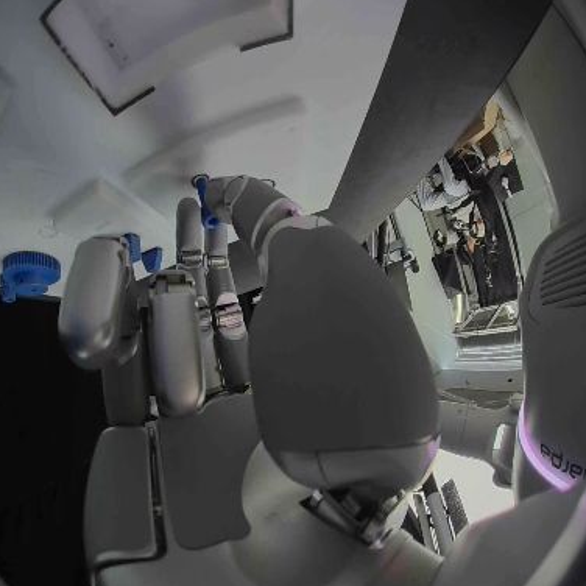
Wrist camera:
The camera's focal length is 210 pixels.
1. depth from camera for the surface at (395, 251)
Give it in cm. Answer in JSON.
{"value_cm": 159.3}
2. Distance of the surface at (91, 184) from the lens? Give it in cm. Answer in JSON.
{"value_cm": 7.8}
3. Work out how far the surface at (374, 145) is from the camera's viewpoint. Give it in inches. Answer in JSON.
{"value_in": 6.8}
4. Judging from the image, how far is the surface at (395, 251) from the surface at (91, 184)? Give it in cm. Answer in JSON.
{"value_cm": 179.8}
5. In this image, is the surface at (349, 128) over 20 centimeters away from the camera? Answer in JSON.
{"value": false}
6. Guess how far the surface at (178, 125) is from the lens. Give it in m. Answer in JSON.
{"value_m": 0.081}
